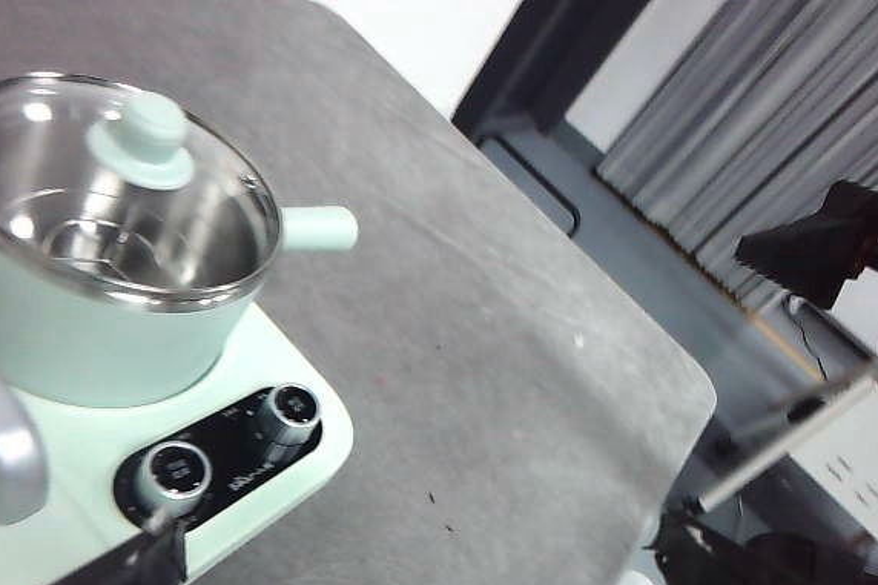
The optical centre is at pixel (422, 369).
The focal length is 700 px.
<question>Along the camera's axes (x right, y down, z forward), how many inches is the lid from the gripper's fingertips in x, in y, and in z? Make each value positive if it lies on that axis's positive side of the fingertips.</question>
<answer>(-6.6, -4.9, 8.8)</answer>
